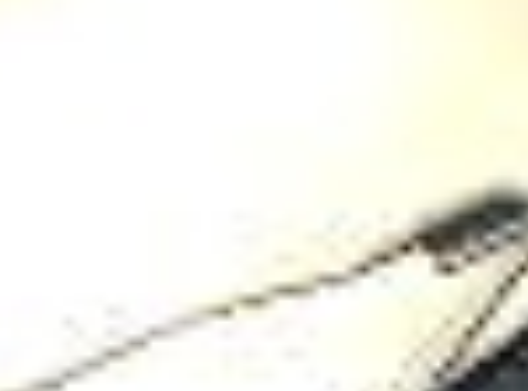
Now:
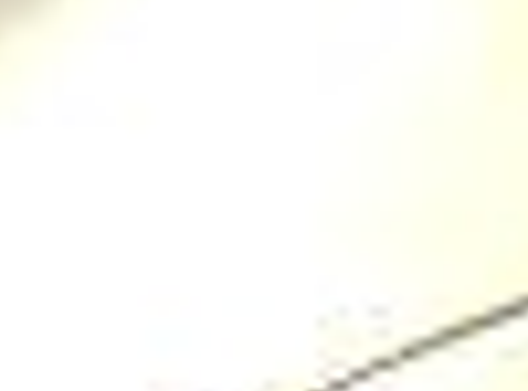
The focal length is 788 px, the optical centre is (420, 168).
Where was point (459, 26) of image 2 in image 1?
[268, 60]
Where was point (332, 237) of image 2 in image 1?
[168, 206]
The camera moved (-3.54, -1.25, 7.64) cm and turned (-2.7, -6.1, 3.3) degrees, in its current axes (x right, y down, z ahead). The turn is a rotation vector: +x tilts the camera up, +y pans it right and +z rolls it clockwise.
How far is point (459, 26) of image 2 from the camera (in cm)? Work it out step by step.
Same point in image 1: (268, 60)
Lens distortion: small
Corrected for the turn = (268, 60) rotated by (2.7, 6.1, -3.3) degrees = (346, 30)
Parallax in x = 346 - 459 = -113 px
Pixels from centre = 346 - 420 = -74 px
Depth = (focal length · move right - pixels from centre · move ahead) / parallax = (788 · (-3.54) - (-74) · 7.64) / (-113) = (-2789.52 - (-565.36)) / (-113) = -2224.16 / (-113) = 19.7 cm
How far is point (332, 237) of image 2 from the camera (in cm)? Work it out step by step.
Same point in image 1: (168, 206)
Lens distortion: too large to triangulate
Depth ≈ 19.5 cm
